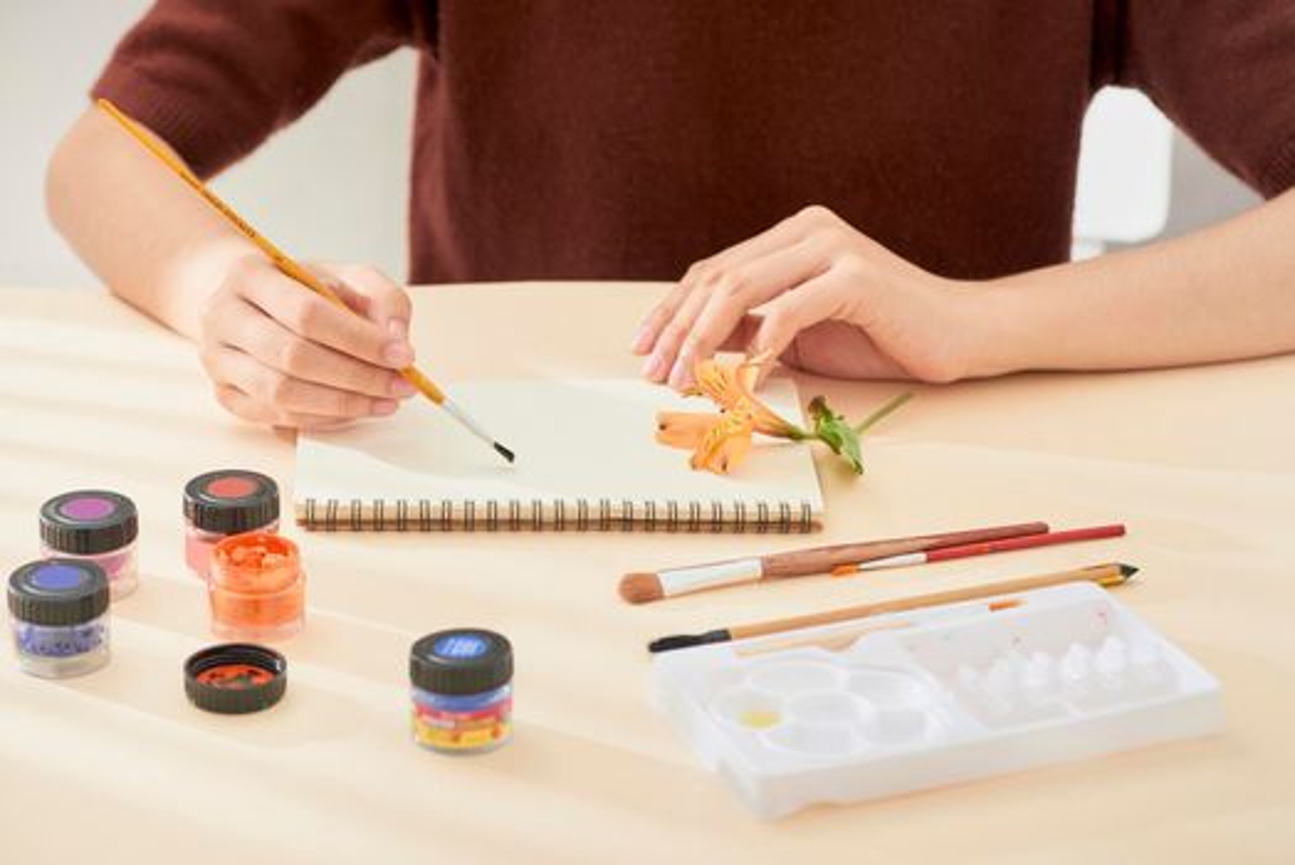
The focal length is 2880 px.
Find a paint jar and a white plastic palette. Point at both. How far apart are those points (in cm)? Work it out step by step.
Paint jar: at (460, 690), depth ≈ 96.5 cm
White plastic palette: at (932, 698), depth ≈ 99.4 cm
Difference across the image ≈ 16.1 cm
Depth difference = 99.4 - 96.5 = 2.9 cm
Straight-line distance = √(difference across the image² + depth difference²) = √(16.1² + 2.9²) = 16.4 cm
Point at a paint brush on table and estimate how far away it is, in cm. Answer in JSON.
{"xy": [900, 604], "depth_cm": 106.7}
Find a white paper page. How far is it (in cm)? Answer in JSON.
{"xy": [549, 448], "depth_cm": 119.2}
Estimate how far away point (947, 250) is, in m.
1.605
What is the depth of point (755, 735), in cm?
96.9
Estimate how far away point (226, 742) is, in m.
0.974
